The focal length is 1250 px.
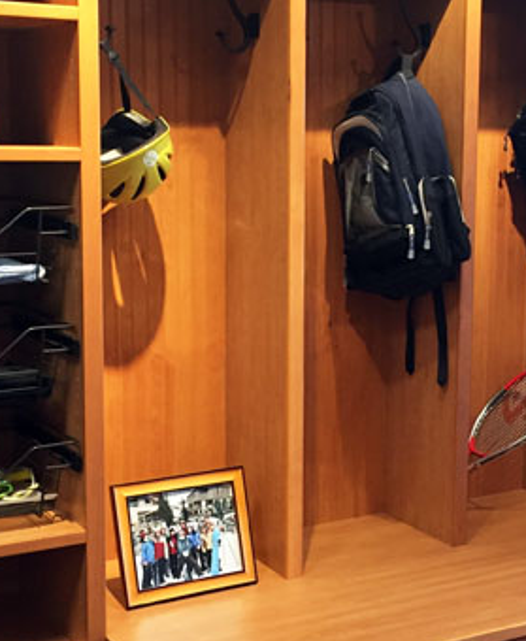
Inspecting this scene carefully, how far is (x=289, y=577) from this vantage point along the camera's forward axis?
293cm

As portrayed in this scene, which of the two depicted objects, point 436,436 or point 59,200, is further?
point 436,436

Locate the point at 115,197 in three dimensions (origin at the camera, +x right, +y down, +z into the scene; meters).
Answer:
(-0.32, -0.27, 2.72)

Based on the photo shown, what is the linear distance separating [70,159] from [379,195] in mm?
840

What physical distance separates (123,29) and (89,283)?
0.73 m

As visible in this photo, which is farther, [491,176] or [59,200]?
[491,176]

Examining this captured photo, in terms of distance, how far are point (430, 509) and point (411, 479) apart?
0.11 metres

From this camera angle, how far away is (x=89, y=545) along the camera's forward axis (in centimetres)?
258

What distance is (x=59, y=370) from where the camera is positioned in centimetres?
266

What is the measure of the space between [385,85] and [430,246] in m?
0.41

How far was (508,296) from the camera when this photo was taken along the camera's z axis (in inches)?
140

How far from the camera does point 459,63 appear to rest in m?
3.02

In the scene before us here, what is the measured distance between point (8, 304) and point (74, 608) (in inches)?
26.8

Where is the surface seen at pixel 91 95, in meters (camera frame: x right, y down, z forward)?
(-0.33, -0.44, 2.44)

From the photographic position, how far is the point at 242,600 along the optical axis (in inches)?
111

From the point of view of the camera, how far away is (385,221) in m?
2.98

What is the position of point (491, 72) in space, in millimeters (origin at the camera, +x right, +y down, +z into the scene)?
(637, -692, 3432)

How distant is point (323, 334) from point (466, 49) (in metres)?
0.84

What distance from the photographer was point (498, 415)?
11.0ft

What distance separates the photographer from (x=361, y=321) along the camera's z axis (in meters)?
3.35

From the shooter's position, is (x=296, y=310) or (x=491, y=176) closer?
(x=296, y=310)
